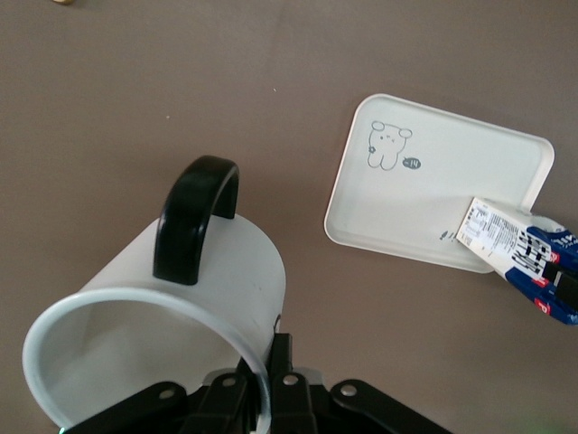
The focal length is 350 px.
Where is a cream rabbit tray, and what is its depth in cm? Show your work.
Pixel: (416, 162)
Edge pixels: (419, 260), (459, 116)
Apparent size = √((459 − 419)² + (260 − 116)²) = 149 px
Actual size ≈ 22.0 cm
Depth = focal length × actual size / apparent size = 350 × 22.0 / 149 = 51.7 cm
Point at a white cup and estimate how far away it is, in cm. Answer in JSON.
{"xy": [135, 330], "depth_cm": 18.3}
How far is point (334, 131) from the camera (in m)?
0.480
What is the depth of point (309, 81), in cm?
45.7
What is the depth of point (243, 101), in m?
0.460
